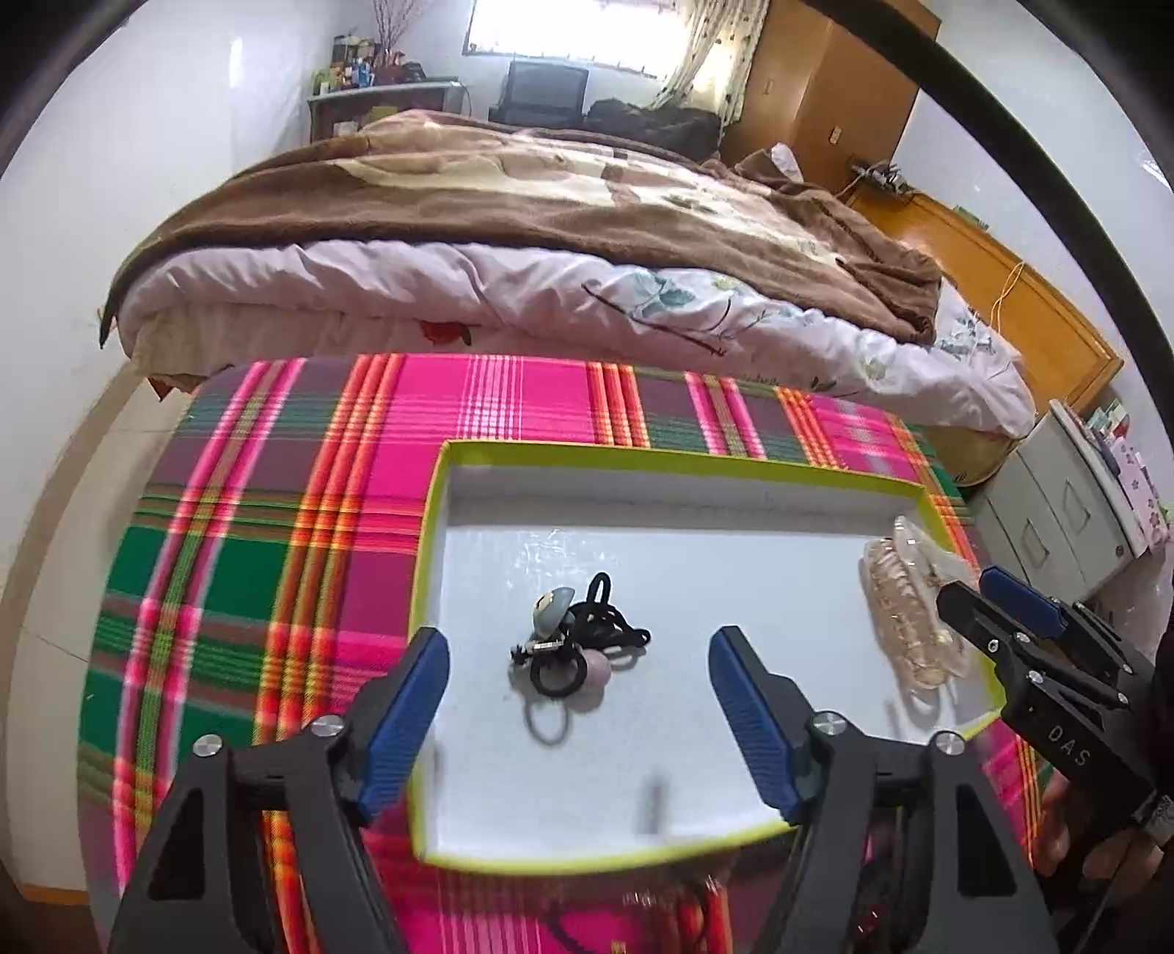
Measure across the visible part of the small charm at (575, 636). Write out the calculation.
True size ~ 3.6 cm
Edge pixels: (540, 597), (610, 675)
Size in pixels = sqrt((610 - 540)**2 + (675 - 597)**2) = 105 px
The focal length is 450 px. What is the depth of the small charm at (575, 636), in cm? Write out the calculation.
Depth = focal length * true size / size in pixels = 450 * 3.6 / 105 = 15.4 cm
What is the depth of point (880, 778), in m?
0.059
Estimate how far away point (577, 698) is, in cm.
15.3
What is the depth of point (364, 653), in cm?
14.8
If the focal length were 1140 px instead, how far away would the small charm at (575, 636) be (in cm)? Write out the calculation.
Depth = focal length * true size / size in pixels = 1140 * 3.6 / 105 = 39.1 cm
